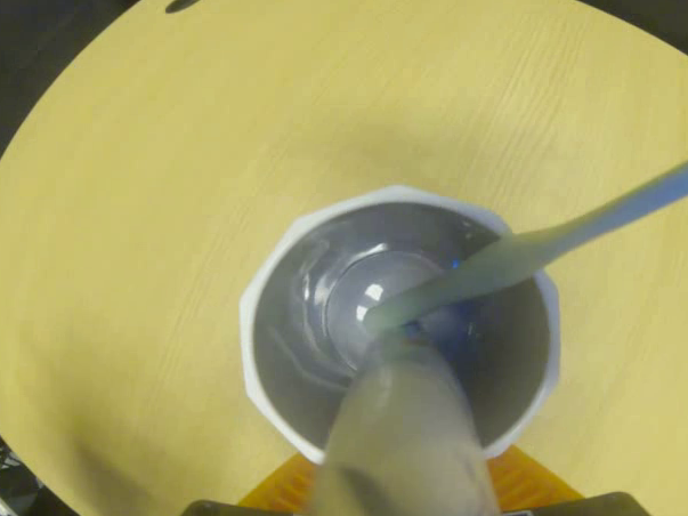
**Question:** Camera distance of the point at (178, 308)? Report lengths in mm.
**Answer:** 210 mm.

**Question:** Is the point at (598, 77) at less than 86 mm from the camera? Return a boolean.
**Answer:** False

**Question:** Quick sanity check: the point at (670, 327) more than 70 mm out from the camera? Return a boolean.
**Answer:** True

